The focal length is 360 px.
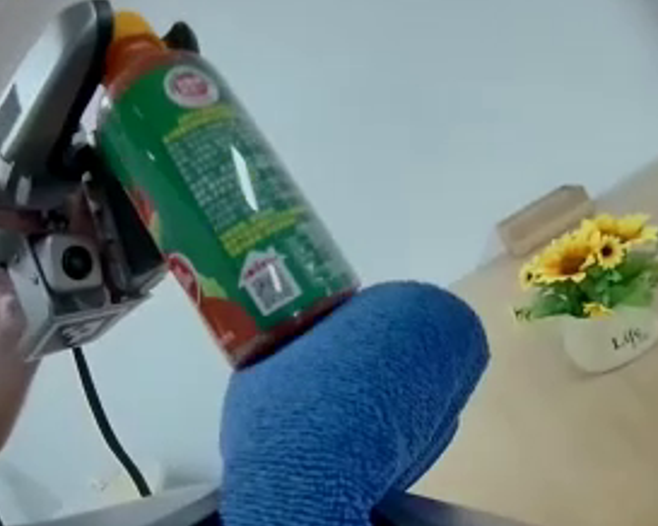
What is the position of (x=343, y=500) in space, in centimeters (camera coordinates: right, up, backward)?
(0.4, -5.2, -6.9)

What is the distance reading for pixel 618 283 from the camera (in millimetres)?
348

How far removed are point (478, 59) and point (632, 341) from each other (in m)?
0.806

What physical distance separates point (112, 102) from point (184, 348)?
1126 millimetres

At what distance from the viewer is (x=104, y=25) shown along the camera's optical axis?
4.20 inches

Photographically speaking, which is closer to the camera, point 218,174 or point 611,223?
point 218,174

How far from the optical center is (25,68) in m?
0.113

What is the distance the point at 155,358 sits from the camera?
1119 millimetres

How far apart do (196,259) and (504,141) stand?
39.62 inches

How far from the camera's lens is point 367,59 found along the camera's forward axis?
916mm

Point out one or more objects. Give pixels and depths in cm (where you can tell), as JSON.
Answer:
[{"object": "green label", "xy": [235, 220], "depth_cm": 10.1}, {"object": "blue cloth", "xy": [331, 423]}]

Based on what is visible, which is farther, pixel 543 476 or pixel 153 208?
pixel 543 476

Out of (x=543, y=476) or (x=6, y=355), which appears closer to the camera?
(x=6, y=355)

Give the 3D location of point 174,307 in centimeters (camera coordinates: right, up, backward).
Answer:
(-49.5, -13.7, -109.8)

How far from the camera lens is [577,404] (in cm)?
37.1

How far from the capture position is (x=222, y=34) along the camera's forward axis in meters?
0.942

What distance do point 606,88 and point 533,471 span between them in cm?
102.5

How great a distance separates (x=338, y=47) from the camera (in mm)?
918
